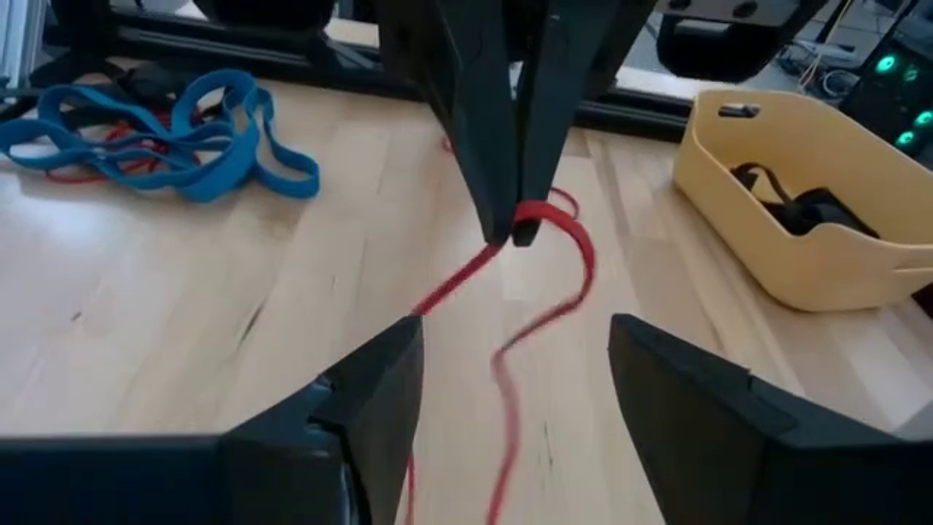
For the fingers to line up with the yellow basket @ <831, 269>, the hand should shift 22.6 centimetres right.
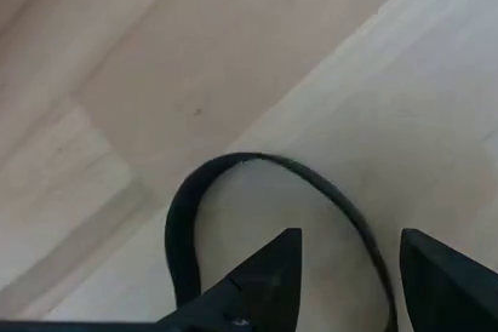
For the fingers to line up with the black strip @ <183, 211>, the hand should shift 4.6 centimetres left.
